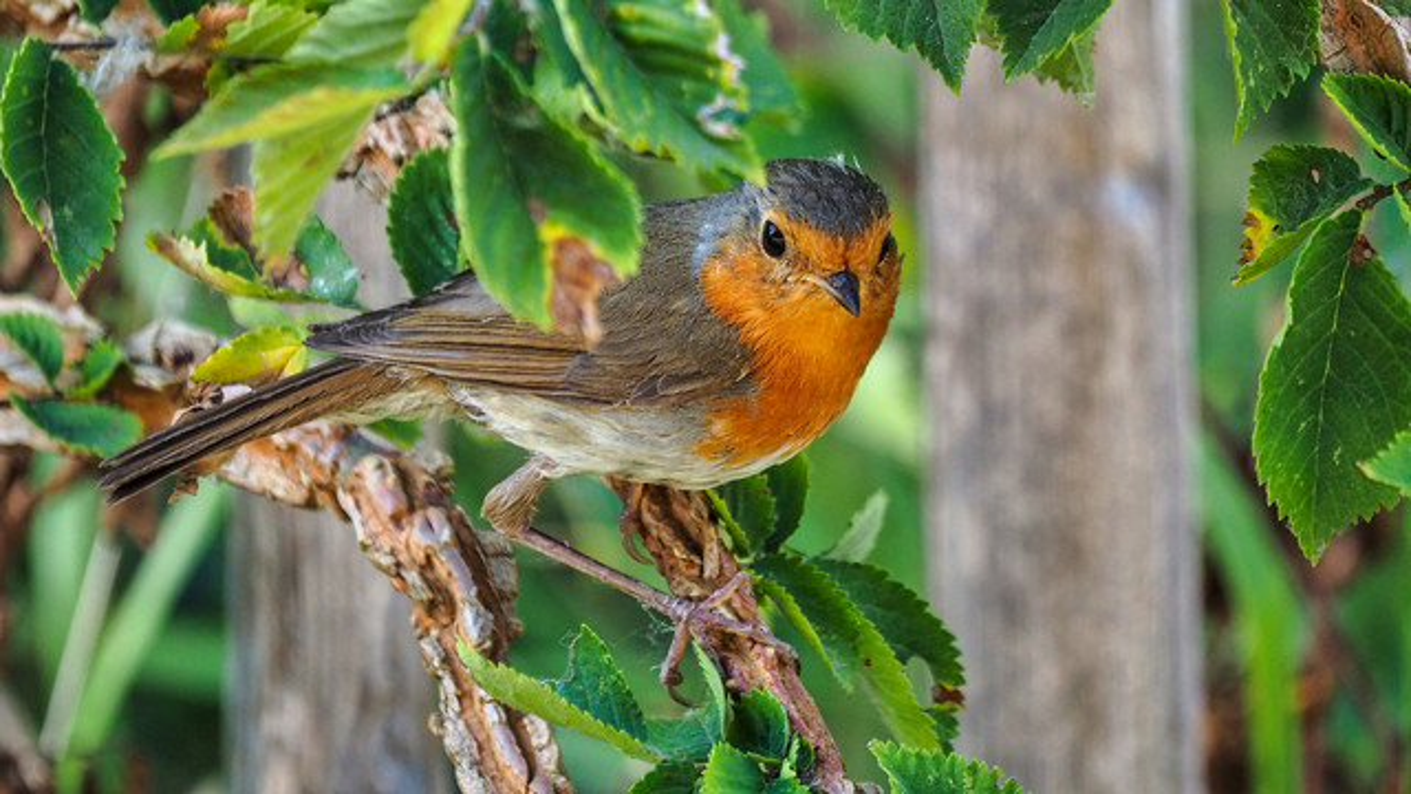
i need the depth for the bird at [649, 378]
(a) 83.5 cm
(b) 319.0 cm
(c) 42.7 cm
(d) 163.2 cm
(c) 42.7 cm
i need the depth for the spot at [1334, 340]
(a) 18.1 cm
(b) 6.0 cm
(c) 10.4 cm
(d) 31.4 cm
(d) 31.4 cm
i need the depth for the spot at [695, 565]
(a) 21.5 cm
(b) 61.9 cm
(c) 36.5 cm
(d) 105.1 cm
(c) 36.5 cm
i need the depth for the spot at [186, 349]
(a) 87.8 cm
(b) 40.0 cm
(b) 40.0 cm
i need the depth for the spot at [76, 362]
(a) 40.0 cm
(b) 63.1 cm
(a) 40.0 cm
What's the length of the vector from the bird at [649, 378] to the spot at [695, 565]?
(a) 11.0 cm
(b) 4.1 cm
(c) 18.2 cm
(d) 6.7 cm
(d) 6.7 cm
